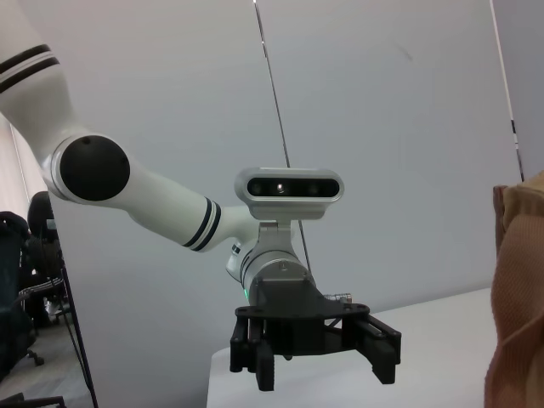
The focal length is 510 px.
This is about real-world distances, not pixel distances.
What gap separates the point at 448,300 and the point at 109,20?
2.366 feet

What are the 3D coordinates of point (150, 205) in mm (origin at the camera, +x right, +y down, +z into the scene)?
(-127, 0, 516)

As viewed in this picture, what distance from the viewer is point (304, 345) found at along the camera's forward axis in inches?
14.59

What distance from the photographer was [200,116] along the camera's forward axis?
85.8cm

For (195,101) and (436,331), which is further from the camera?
(195,101)

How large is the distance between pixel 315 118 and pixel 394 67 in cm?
16.5

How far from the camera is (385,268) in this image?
0.91 metres

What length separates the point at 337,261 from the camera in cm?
90.0

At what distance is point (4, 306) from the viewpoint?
267.1 centimetres

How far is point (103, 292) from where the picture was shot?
85.4 centimetres

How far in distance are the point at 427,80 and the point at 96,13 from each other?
56.2 cm

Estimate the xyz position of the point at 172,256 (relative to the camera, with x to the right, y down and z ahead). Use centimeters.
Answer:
(-17.6, 8.6, 86.4)

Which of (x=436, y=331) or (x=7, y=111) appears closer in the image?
(x=7, y=111)

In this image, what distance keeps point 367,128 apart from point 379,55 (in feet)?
0.41

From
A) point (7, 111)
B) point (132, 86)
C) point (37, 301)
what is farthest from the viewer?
point (37, 301)

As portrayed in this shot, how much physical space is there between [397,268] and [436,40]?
0.40m

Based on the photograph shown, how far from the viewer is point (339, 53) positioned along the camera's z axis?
34.76 inches

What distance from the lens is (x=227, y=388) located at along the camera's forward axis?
0.67 m

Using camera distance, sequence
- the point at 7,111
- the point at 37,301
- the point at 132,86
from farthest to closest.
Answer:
the point at 37,301 → the point at 132,86 → the point at 7,111

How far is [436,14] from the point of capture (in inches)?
35.37

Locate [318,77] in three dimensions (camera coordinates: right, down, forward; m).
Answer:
(0.069, -0.218, 0.881)

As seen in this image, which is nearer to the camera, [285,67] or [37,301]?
[285,67]

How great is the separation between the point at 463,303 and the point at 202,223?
49.6 centimetres
